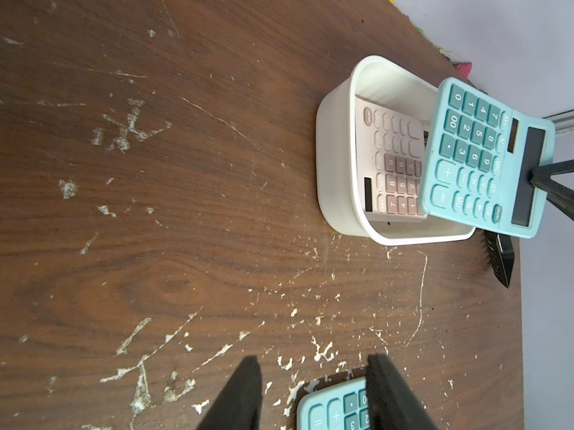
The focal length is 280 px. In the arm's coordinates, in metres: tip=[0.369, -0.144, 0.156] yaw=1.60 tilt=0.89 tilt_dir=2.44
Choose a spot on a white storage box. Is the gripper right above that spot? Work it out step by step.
White storage box: at (381, 82)
Spot straight below the gripper: (310, 369)
Gap right in the picture ≈ 0.162 m
Gap up in the picture ≈ 0.199 m
Picture right, in the arm's axes = (cos(yaw), sin(yaw)) = (cos(1.60), sin(1.60)) = (-0.029, 1.000)
Picture up, in the arm's axes = (-sin(yaw), cos(yaw)) = (-1.000, -0.029)
Move = gap right × picture right + gap up × picture up = 0.162 × (-0.029, 1.000) + 0.199 × (-1.000, -0.029) = (-0.204, 0.156) m
New position = tip + move = (0.369, -0.144) + (-0.204, 0.156) = (0.165, 0.012) m
Distance to move = √((-0.204)² + 0.156²) = 0.257 m
Lined up (within 0.02 m)? 0.257 ≥ 0.02, so no
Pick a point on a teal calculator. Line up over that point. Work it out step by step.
Teal calculator: at (489, 143)
Spot straight below the gripper: (310, 369)
Gap right in the picture ≈ 0.227 m
Gap up in the picture ≈ 0.133 m
Picture right, in the arm's axes = (cos(yaw), sin(yaw)) = (cos(1.60), sin(1.60)) = (-0.029, 1.000)
Picture up, in the arm's axes = (-sin(yaw), cos(yaw)) = (-1.000, -0.029)
Move = gap right × picture right + gap up × picture up = 0.227 × (-0.029, 1.000) + 0.133 × (-1.000, -0.029) = (-0.140, 0.223) m
New position = tip + move = (0.369, -0.144) + (-0.140, 0.223) = (0.229, 0.079) m
Distance to move = √((-0.140)² + 0.223²) = 0.263 m
Lined up before the move (within 0.02 m)? 0.263 ≥ 0.02, so no
